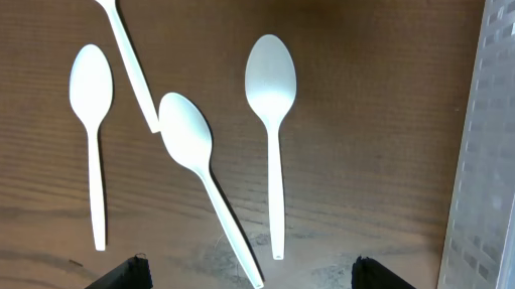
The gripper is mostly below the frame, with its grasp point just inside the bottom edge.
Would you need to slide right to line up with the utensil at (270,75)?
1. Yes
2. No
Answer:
1
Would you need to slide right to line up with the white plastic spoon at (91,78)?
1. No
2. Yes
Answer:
1
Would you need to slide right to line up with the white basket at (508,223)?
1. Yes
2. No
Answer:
1
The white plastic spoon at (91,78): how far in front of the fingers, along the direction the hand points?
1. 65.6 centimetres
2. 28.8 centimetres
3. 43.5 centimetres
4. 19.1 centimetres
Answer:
4
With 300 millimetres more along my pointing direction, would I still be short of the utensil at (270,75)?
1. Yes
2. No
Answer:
2
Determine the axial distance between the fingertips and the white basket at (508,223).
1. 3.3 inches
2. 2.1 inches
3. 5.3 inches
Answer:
2
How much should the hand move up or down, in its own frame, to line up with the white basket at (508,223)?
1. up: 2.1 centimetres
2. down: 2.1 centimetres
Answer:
2
